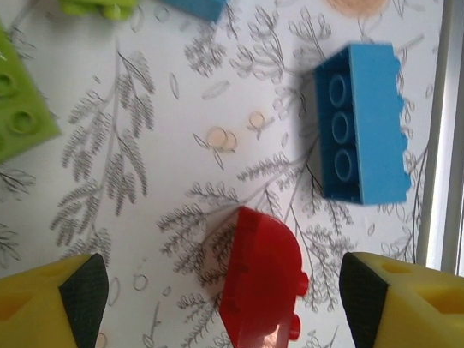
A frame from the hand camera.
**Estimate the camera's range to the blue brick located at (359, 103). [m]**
approx. 0.128 m

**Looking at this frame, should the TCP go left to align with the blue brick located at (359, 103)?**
no

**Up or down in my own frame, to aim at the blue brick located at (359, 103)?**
up

